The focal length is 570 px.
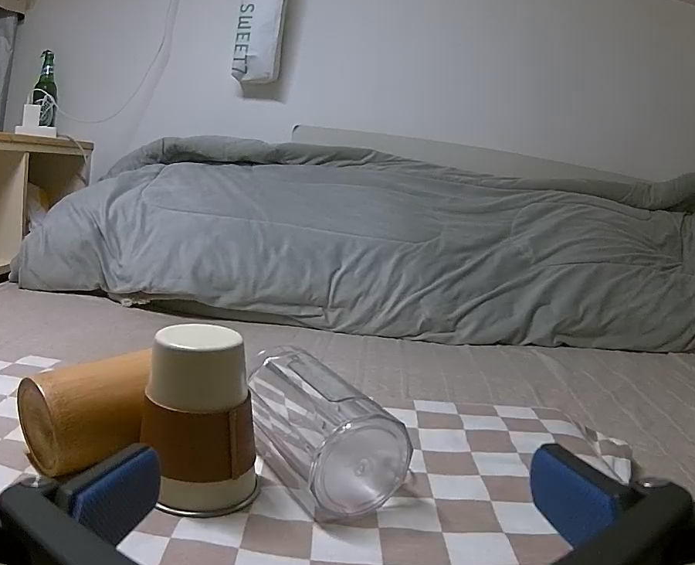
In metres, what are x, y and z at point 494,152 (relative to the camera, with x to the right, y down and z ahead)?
(0.385, -0.343, 1.453)

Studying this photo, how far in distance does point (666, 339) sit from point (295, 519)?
1.038m

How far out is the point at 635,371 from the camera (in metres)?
0.948

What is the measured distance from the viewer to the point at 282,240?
1121 millimetres

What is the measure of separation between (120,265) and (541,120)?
43.80 inches

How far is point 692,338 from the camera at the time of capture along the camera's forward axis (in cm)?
108.0

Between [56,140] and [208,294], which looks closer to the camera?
[208,294]

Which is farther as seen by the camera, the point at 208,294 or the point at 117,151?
the point at 117,151

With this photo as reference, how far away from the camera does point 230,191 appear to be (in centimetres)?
120.5

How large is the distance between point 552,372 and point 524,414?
443 millimetres

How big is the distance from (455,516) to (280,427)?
12.6cm

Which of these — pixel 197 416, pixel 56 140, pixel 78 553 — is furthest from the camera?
pixel 56 140

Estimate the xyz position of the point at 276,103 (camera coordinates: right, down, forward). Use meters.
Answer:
(-0.184, -0.468, 1.445)

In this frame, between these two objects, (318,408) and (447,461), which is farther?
(447,461)

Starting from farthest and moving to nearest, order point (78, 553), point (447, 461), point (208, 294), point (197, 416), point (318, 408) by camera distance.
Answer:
point (208, 294)
point (447, 461)
point (318, 408)
point (197, 416)
point (78, 553)

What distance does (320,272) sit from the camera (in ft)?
3.620

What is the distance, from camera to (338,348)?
971 mm

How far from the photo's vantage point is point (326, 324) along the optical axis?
1.095 meters

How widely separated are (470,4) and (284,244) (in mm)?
858

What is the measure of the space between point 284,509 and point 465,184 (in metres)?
1.133

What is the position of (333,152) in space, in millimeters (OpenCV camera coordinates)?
(-36, -322, 1403)

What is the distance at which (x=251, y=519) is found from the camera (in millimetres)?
322

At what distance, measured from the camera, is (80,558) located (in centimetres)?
6.4
